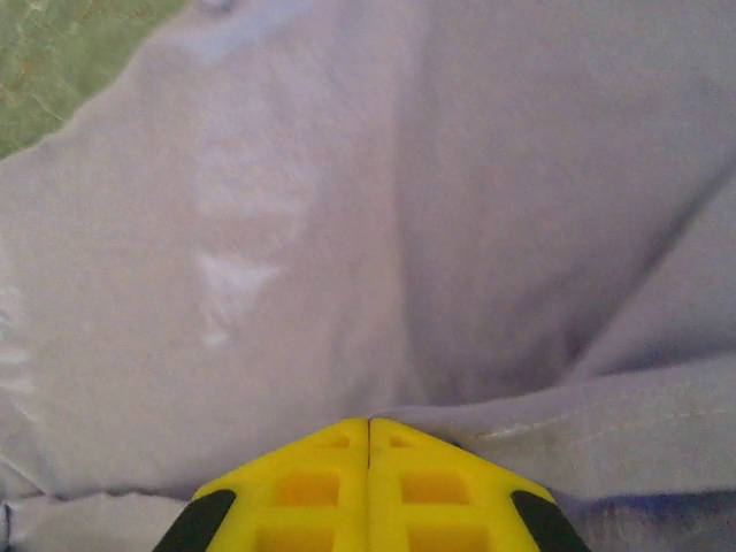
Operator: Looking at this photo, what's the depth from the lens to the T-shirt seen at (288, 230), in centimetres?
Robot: That's 19.2 centimetres.
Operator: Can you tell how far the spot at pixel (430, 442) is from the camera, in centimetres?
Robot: 7.9 centimetres, roughly.
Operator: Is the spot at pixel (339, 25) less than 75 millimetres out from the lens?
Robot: no
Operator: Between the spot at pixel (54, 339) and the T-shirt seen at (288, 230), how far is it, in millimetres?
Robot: Estimated: 182 millimetres.
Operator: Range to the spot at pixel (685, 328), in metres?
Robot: It's about 0.141 metres away.
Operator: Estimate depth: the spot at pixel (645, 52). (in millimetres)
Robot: Approximately 134 millimetres.
